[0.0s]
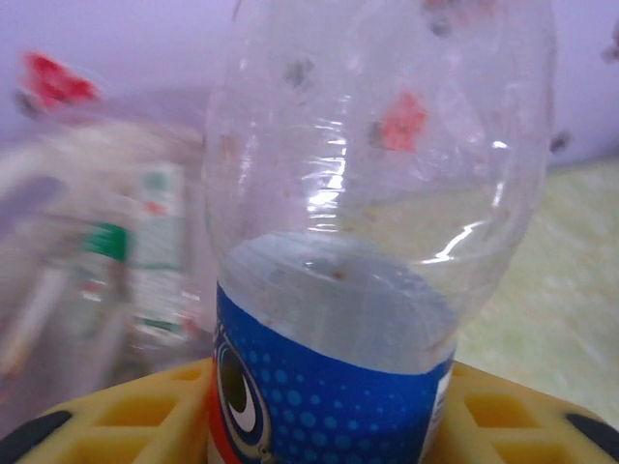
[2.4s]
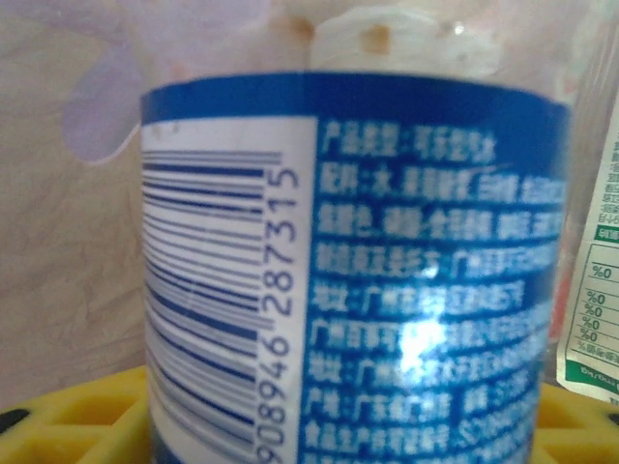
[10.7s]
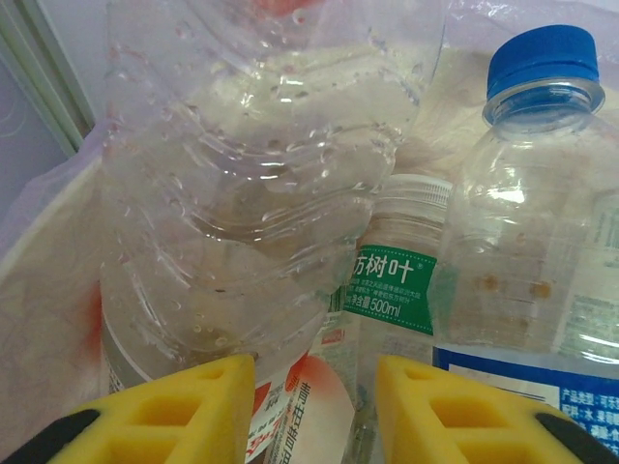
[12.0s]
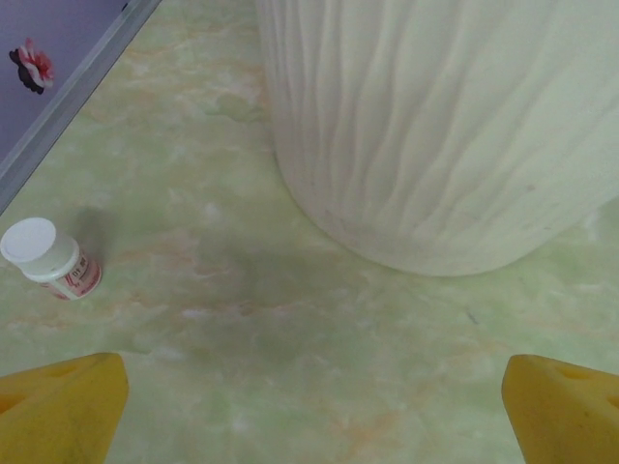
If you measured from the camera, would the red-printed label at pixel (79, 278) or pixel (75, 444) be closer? pixel (75, 444)
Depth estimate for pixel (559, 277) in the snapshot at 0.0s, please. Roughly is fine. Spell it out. fifty-two centimetres
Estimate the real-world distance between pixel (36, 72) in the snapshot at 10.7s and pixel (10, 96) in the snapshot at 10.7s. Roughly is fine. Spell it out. three centimetres
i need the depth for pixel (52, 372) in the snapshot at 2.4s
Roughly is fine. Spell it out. fourteen centimetres
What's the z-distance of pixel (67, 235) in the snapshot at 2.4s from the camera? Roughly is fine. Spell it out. fifteen centimetres
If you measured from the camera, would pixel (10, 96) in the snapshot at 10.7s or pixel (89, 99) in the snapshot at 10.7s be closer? pixel (10, 96) in the snapshot at 10.7s
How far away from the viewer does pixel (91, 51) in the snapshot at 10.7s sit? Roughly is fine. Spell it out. thirty-three centimetres
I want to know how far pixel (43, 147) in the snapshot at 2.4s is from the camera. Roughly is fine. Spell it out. thirteen centimetres
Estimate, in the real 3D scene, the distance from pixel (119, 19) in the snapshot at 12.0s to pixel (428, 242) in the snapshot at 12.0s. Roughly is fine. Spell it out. forty centimetres
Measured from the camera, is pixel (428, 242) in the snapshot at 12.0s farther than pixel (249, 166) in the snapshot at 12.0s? no
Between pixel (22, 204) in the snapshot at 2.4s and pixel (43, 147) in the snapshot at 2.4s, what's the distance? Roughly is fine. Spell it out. two centimetres
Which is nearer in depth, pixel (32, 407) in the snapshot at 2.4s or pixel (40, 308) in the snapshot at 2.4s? pixel (32, 407) in the snapshot at 2.4s
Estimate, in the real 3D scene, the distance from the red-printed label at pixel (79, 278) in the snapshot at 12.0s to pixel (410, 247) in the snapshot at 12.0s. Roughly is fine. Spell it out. nineteen centimetres
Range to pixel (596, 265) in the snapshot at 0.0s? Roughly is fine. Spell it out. fifty-two centimetres
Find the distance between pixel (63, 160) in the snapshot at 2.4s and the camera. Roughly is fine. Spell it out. fourteen centimetres
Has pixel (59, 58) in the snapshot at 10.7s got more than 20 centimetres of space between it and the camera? yes
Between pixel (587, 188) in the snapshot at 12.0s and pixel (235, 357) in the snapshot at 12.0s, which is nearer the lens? pixel (587, 188) in the snapshot at 12.0s
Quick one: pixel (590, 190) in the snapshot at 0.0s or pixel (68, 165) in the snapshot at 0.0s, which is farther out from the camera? pixel (590, 190) in the snapshot at 0.0s
